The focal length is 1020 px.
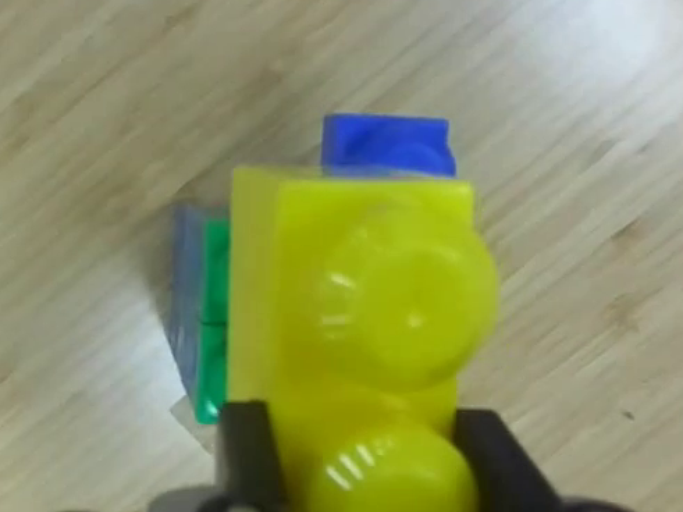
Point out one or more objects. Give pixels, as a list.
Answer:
- green strip (214, 315)

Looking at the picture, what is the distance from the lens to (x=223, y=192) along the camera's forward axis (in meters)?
0.431

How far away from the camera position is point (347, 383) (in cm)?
16.1

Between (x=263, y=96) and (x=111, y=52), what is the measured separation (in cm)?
6.5

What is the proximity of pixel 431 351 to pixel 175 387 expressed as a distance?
295 millimetres

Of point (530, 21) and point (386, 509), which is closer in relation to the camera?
point (386, 509)

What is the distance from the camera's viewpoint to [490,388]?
1.534ft

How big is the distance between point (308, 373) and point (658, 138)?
34.5 cm

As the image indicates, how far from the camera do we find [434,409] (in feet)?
0.545

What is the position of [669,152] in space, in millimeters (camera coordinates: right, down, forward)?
(139, -43, 472)

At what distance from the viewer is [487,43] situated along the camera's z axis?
0.449 m

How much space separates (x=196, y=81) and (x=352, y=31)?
6.7 cm

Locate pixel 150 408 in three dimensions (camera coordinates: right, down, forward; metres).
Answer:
(-0.083, 0.066, 0.435)

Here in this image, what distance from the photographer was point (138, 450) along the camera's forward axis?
0.436m

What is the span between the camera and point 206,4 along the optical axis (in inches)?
16.58

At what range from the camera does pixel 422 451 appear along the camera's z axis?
0.153 m

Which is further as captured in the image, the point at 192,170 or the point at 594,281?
the point at 594,281

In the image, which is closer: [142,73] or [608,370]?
[142,73]
